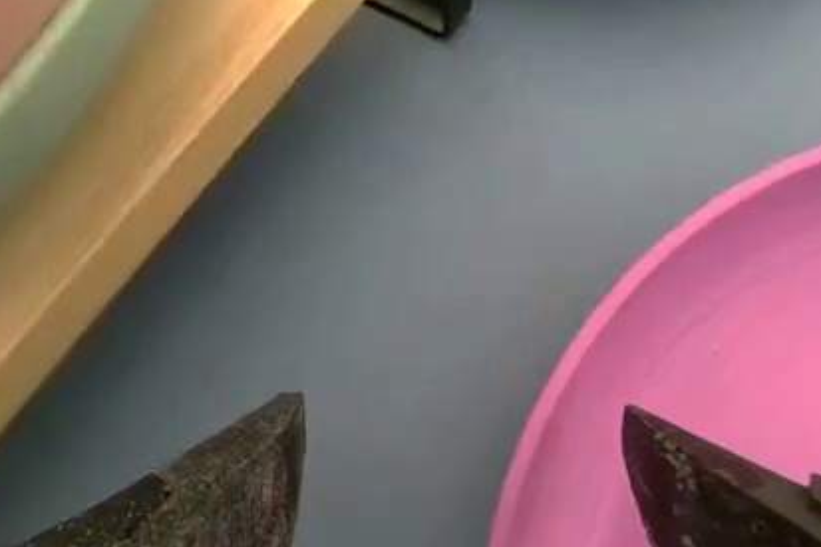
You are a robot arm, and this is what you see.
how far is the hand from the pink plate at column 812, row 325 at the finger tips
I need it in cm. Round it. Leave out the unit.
7
